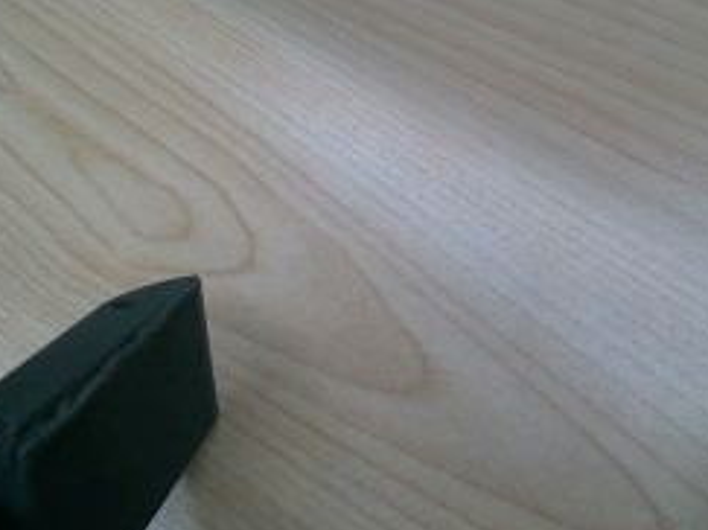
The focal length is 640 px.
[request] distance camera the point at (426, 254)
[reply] 0.114 m
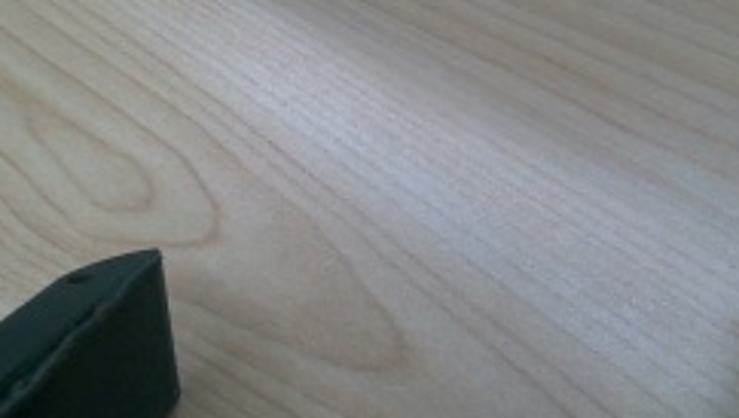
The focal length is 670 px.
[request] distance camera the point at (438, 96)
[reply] 0.127 m
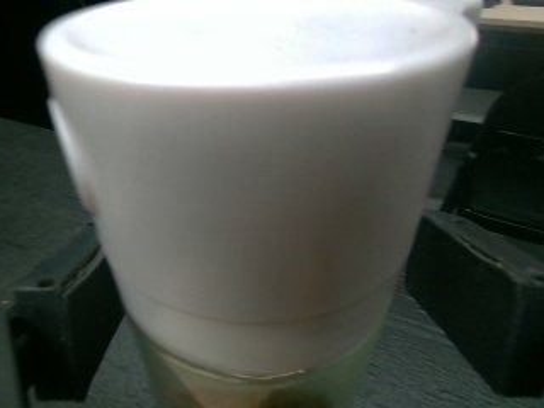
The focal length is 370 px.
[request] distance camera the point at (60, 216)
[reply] 0.186 m
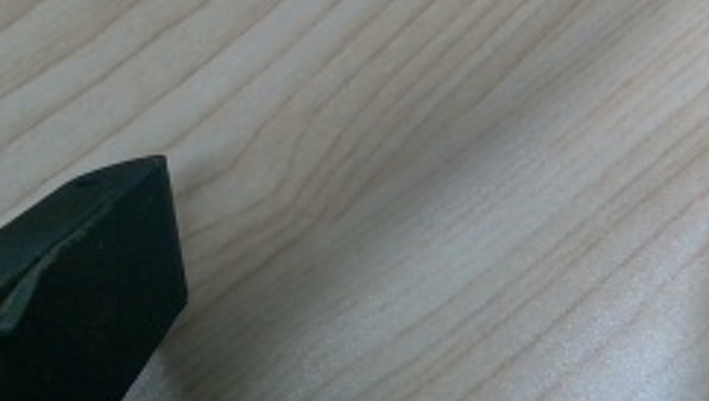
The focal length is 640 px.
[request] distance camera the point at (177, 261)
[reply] 0.099 m
